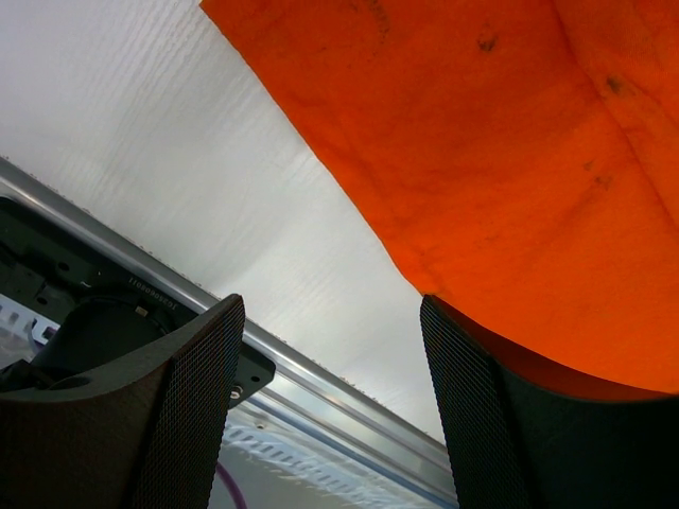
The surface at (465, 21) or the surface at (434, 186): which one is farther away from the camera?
The surface at (434, 186).
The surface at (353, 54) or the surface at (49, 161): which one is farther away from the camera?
The surface at (49, 161).
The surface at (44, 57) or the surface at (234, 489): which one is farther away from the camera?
The surface at (234, 489).
